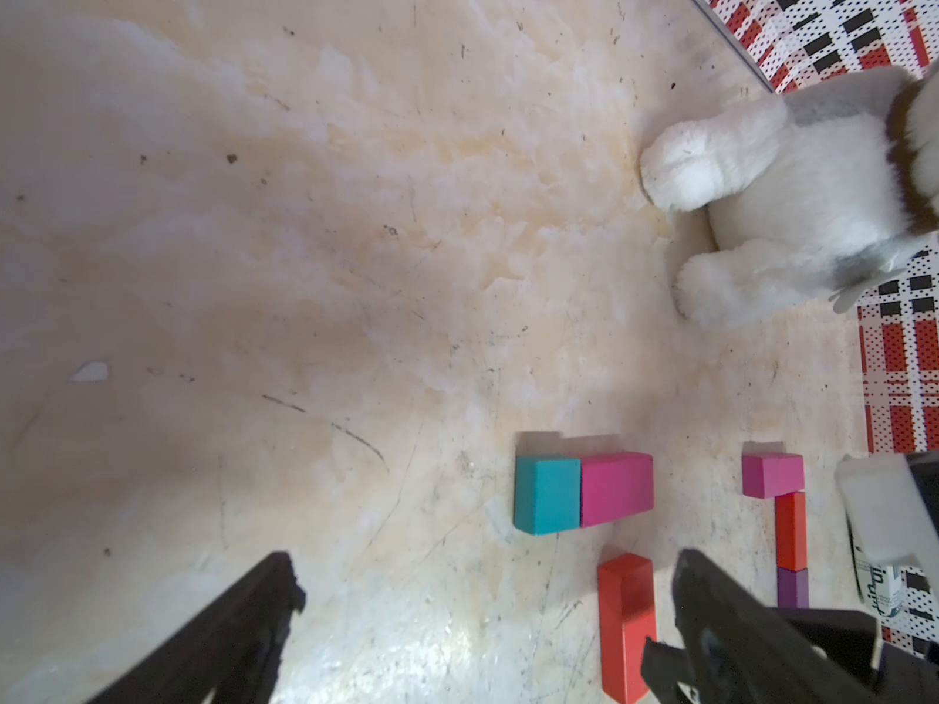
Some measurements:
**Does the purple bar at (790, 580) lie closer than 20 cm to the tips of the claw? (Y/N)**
N.

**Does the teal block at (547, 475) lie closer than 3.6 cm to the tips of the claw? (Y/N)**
N.

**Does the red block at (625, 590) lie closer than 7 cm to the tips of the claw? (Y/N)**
N.

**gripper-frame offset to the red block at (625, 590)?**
Right 7.6 cm, down 10.9 cm, forward 6.7 cm.

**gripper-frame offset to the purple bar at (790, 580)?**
Right 26.1 cm, down 22.4 cm, forward 15.0 cm.

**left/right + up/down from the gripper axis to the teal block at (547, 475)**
Right 3.0 cm, down 3.8 cm.

